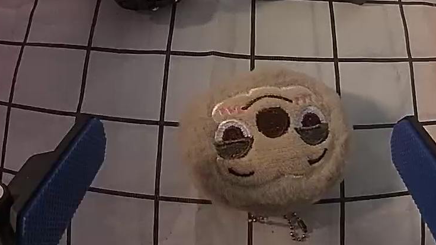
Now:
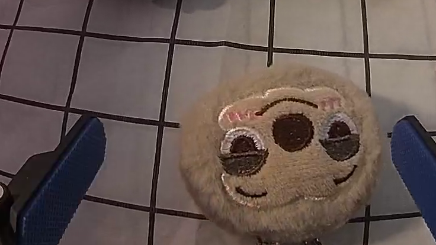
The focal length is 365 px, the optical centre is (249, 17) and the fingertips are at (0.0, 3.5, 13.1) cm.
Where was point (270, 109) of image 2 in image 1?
[254, 104]
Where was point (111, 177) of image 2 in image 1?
[119, 170]
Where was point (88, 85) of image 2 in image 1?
[95, 93]
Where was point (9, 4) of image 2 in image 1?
[18, 23]
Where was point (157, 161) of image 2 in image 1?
[160, 154]
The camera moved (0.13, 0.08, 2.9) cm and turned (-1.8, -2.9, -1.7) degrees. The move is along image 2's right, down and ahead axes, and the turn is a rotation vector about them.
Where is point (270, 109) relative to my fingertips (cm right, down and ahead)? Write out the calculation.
Match in image 1: (254, 104)
Lens distortion: small
Corrected for the turn = (254, 104) rotated by (1.8, 2.9, 1.7) degrees = (270, 92)
Shift in y = 92 - 109 = -17 px
Pixels from centre = 92 - 17 = 75 px
Depth = (focal length × move down - pixels from centre × move ahead) / shift = (365 × 0.08 - 75 × 2.9) / (-17) = (29.2 - 217.5) / (-17) = -188.3 / (-17) = 11.1 cm
Right of the camera = (x - centre x) × depth / focal length = (270 - 249) × 11.1 / 365 = 0.6 cm
Down from the camera = (y - centre y) × depth / focal length = (109 - 17) × 11.1 / 365 = 2.8 cm
From the fingertips = (right, down, depth) - fingertips = (0.6, 2.8, 11.1) - (0.0, 3.5, 13.1) = (0.6, -0.7, -2.0) cm
Would closing now pinch that exact spot? maybe
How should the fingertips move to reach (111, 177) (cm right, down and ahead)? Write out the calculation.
Match in image 1: (119, 170)
Lens distortion: significant, but it mostly cancels in the depth
Corrected for the turn = (119, 170) rotated by (1.8, 2.9, 1.7) degrees = (137, 151)
Shift in x = 137 - 111 = 26 px
Pixels from centre = 137 - 249 = -112 px
Depth = (focal length × move right - pixels from centre × move ahead) / shift = (365 × 0.13 - (-112) × 2.9) / 26 = (47.45 - (-324.8)) / 26 = 372.25 / 26 = 14.3 cm
Right of the camera ≈ -6.1 cm
Down from the camera ≈ 7.1 cm
From the fingertips = (right, down, depth) - fingertips = (-6.1, 7.1, 14.3) - (0.0, 3.5, 13.1) = (-6.1, 3.6, 1.2) cm
Would closing now pinch that exact spot? no
